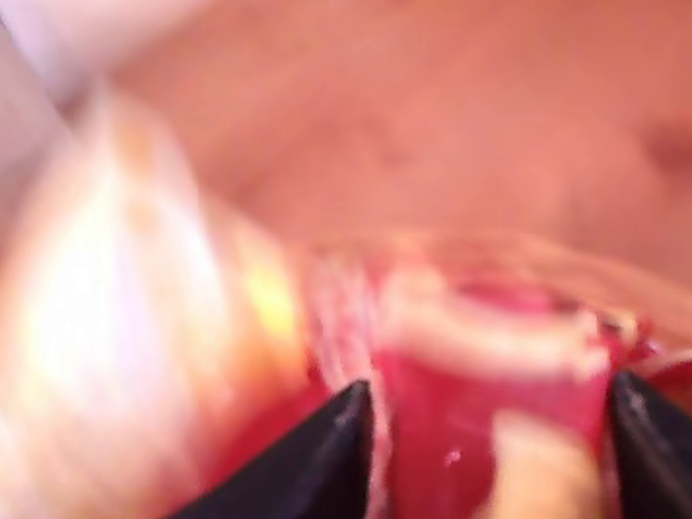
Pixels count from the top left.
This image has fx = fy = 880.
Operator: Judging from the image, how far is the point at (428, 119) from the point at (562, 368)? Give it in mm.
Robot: around 315 mm
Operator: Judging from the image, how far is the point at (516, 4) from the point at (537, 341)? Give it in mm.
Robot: around 385 mm
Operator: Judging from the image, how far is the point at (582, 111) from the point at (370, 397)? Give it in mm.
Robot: around 300 mm
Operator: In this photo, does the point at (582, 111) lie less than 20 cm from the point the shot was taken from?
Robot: no
